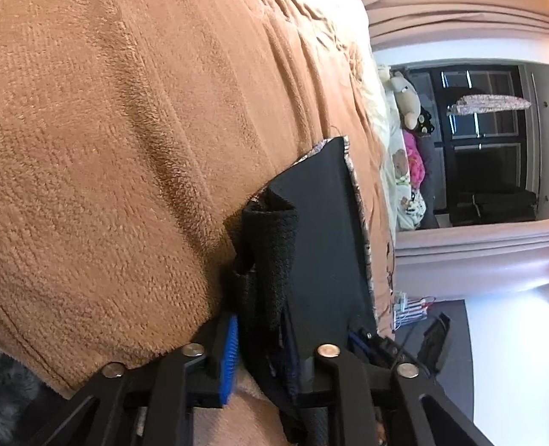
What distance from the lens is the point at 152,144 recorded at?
0.087m

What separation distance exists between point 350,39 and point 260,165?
34.10 inches

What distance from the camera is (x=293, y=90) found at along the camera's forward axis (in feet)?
0.775

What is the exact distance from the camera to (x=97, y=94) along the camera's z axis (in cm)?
6.4

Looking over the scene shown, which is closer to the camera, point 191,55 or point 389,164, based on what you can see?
point 191,55

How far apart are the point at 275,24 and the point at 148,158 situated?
252mm

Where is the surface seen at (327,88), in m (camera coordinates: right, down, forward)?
(0.103, -0.254, 0.447)

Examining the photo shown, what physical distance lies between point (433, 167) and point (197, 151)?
82.64 inches

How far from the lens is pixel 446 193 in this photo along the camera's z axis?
231.8cm

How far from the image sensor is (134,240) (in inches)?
3.05

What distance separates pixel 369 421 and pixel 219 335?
5.9 centimetres

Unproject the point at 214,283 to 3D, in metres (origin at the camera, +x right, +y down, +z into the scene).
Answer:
(-0.026, 0.026, 0.111)

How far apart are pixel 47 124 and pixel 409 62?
1792 millimetres

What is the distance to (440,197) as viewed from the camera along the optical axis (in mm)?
2356

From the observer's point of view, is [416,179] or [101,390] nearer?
[101,390]

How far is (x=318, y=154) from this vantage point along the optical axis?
0.245 meters

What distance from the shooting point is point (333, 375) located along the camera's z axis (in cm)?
6.8

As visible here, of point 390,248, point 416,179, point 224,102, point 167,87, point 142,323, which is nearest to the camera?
point 142,323

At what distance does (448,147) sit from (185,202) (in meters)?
2.749

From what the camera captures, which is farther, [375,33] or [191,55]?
[375,33]

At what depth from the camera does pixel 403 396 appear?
0.053 meters

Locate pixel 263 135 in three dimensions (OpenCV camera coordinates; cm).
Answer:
(-0.7, -6.1, 17.5)

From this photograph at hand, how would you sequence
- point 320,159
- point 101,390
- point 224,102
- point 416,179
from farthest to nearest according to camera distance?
1. point 416,179
2. point 320,159
3. point 224,102
4. point 101,390
